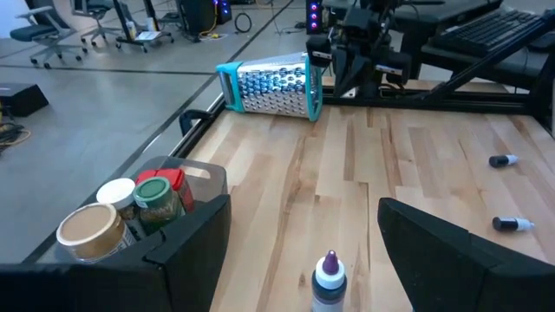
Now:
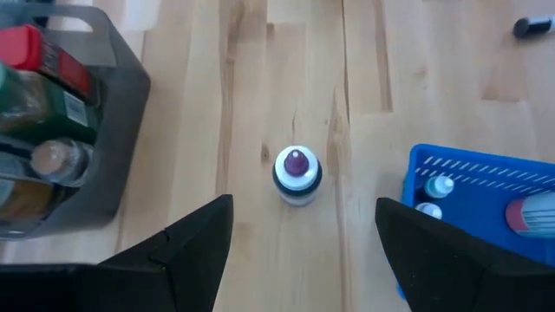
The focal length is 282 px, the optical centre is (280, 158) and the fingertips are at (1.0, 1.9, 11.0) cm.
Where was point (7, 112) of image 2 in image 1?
[155, 209]
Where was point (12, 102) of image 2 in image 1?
[160, 204]
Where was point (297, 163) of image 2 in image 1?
[331, 260]
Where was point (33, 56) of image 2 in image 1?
[177, 184]
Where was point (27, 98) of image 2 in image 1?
[168, 204]
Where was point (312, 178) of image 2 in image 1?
[340, 279]
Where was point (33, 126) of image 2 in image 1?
[161, 221]
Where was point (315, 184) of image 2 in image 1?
[342, 288]
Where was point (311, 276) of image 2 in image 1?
out of view
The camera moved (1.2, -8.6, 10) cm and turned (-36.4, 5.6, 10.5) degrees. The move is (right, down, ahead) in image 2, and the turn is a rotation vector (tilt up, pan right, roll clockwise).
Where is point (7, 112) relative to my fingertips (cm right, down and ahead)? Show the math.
Match in image 1: (155, 209)
Lens distortion: small
Corrected for the turn = (155, 209) rotated by (36.4, -5.6, -10.5) degrees = (105, 48)
Parallax in x = 105 − 7 = 98 px
Pixels from centre = 105 − 280 = -175 px
Depth = (focal length × move right − pixels from centre × move ahead) / parallax = (282 × 1.2 − (-175) × 10) / 98 = (338.4 − (-1750)) / 98 = 2088.4 / 98 = 21.3 cm
Right of the camera ≈ -20.9 cm
Down from the camera ≈ -3.6 cm
From the fingertips = (right, down, depth) − fingertips = (-20.9, -3.6, 21.3) − (1.0, 1.9, 11.0) = (-21.9, -5.5, 10.3) cm
Between the fingers? no
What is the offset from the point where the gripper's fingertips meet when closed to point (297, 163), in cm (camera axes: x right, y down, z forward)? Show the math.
Match in image 1: (331, 260)
Lens distortion: small
Corrected for the turn = (331, 260) rotated by (36.4, -5.6, -10.5) degrees = (302, 67)
Parallax in y = 67 − 163 = -96 px
Pixels from centre = 67 − 158 = -91 px
Depth = (focal length × move down − pixels from centre × move ahead) / parallax = (282 × (-8.6) − (-91) × 10) / (-96) = (-2425.2 − (-910)) / (-96) = -1515.2 / (-96) = 15.8 cm
Right of the camera = (x − centre x) × depth / focal length = (297 − 280) × 15.8 / 282 = 1.0 cm
Down from the camera = (y − centre y) × depth / focal length = (163 − 158) × 15.8 / 282 = 0.3 cm
From the fingertips = (right, down, depth) − fingertips = (1.0, 0.3, 15.8) − (1.0, 1.9, 11.0) = (0.0, -1.6, 4.8) cm
Between the fingers? no
